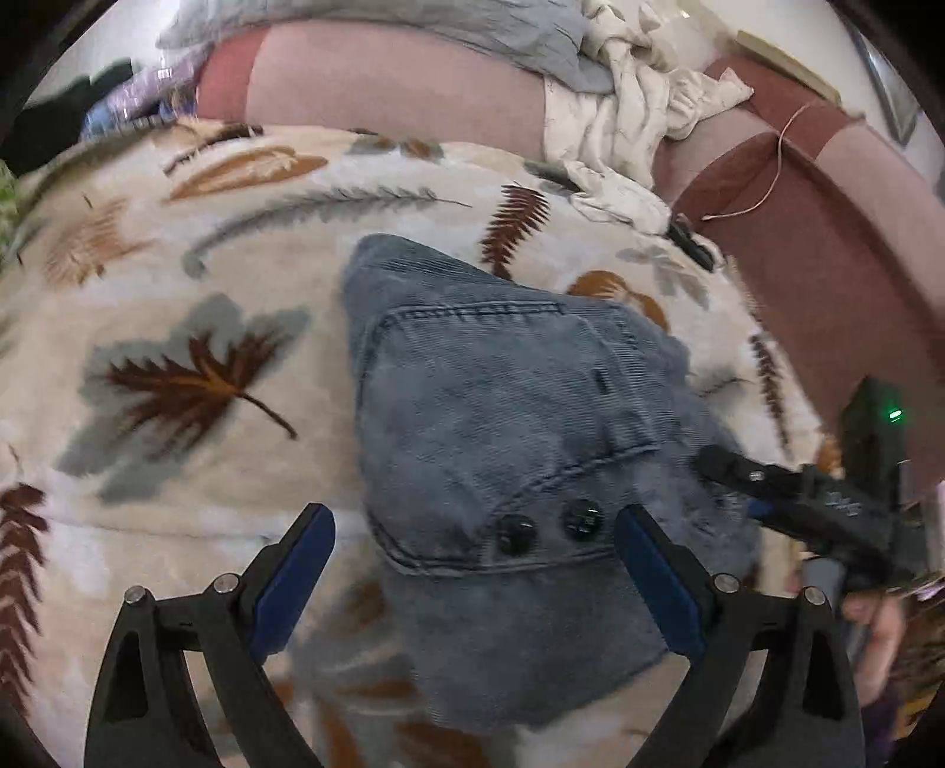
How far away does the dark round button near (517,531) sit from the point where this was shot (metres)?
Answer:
Approximately 0.113 metres
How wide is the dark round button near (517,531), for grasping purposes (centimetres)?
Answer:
Approximately 1.3 centimetres
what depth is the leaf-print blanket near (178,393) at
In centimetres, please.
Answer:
Approximately 14.4 centimetres
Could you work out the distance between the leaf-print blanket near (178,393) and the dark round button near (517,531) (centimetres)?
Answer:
Approximately 17.7 centimetres
